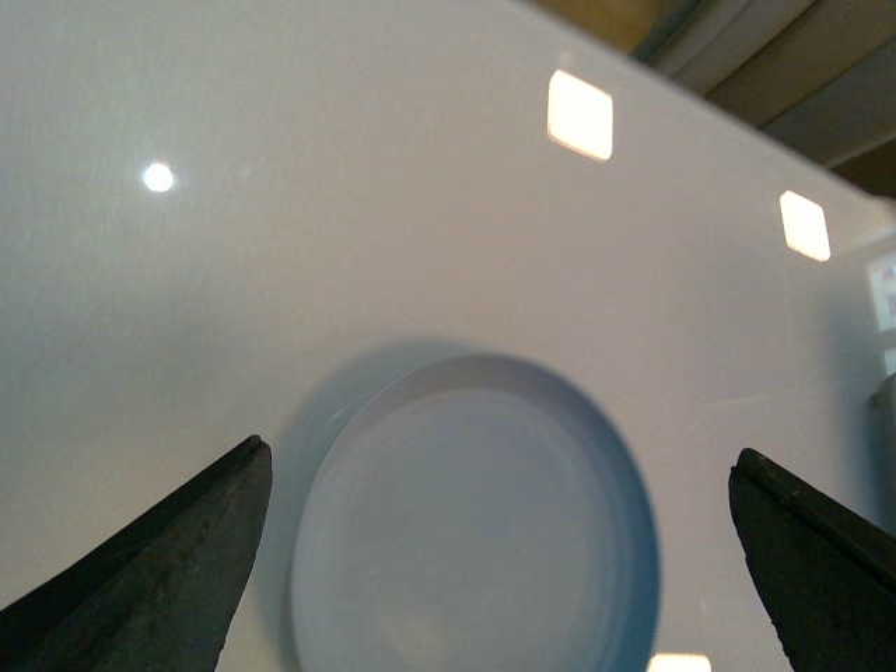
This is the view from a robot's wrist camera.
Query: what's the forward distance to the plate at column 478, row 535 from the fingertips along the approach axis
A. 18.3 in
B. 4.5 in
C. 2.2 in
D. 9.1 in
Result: B
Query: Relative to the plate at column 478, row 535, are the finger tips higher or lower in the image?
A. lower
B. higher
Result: B
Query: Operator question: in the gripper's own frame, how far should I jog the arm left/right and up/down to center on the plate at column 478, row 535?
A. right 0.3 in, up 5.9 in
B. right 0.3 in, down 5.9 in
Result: B
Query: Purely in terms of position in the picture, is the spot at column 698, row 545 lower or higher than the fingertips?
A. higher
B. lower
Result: B
